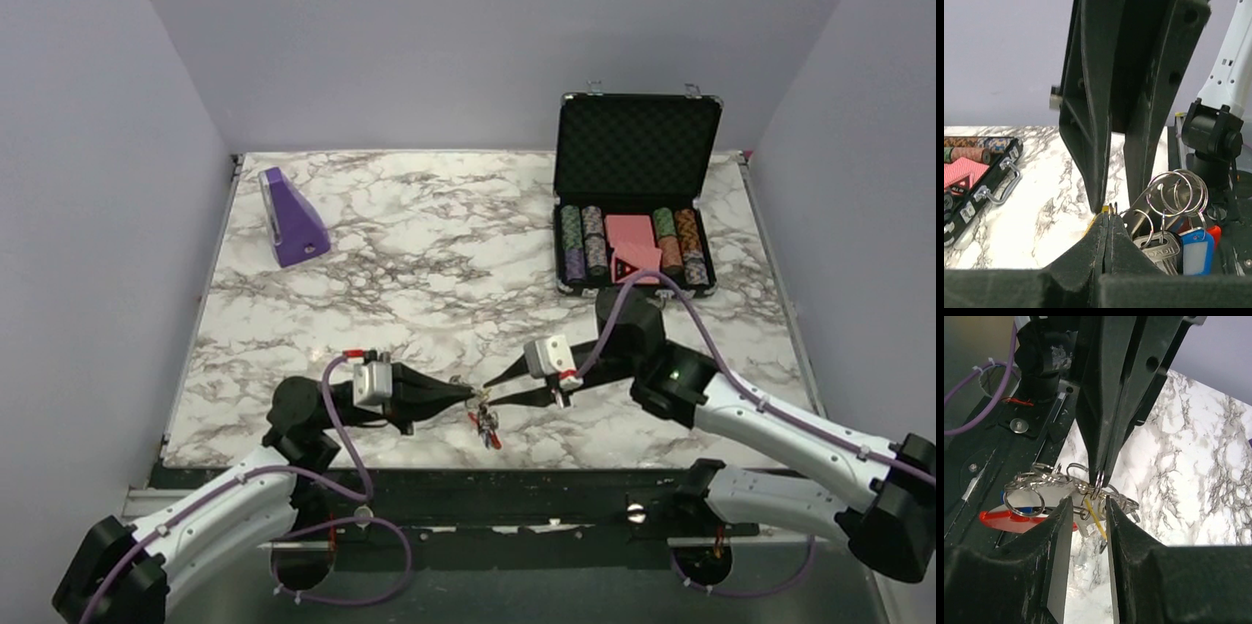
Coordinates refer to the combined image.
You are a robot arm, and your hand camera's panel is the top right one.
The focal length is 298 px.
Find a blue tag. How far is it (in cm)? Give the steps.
Pixel: (1198, 255)
Edges: (1182, 253), (1214, 250)
Apparent size = √((1214 − 1182)² + (253 − 250)²) = 32 px
Actual size ≈ 1.9 cm
Depth = focal length × actual size ÷ apparent size = 298 × 1.9 ÷ 32 = 17.7 cm
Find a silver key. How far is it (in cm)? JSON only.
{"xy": [1160, 250], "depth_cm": 15.8}
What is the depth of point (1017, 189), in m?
0.561
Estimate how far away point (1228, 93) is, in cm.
42.4
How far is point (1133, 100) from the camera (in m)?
0.199
